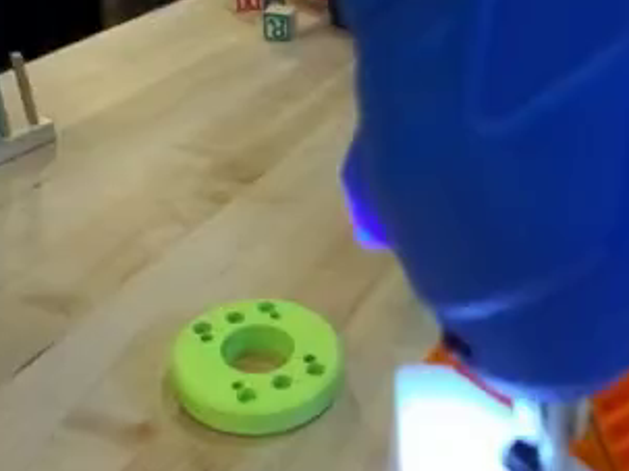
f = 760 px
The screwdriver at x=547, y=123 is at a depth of 8 cm.
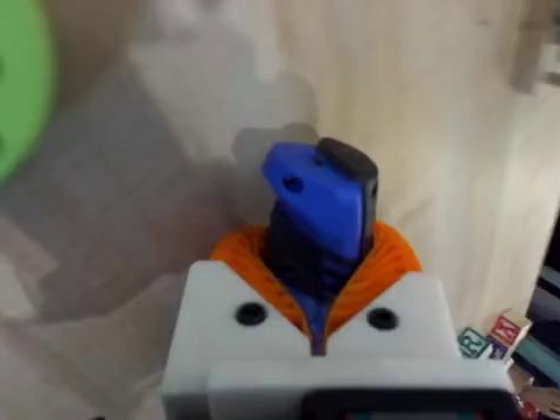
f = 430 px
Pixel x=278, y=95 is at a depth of 17 cm.
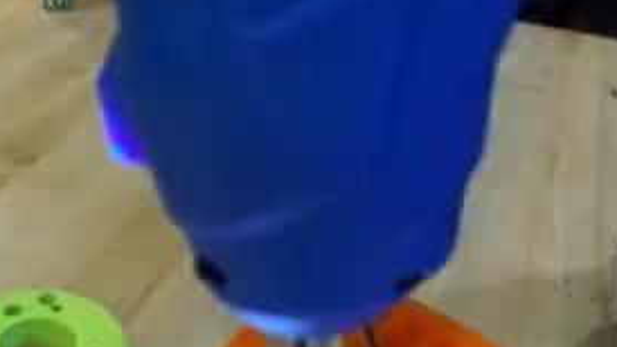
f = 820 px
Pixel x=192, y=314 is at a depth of 44 cm.
